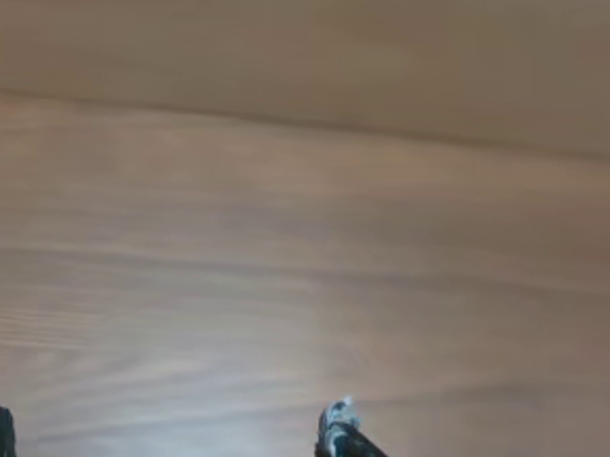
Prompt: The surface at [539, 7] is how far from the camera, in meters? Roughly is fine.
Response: 0.61 meters or so.

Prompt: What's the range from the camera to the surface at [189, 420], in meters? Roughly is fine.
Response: It's about 0.54 meters away.

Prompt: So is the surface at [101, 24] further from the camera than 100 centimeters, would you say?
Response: Nope

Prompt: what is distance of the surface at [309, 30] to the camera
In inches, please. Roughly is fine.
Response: About 24 inches from the camera.

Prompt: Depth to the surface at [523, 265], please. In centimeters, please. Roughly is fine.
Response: Close to 72 centimeters.

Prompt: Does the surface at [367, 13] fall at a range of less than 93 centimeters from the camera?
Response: Yep

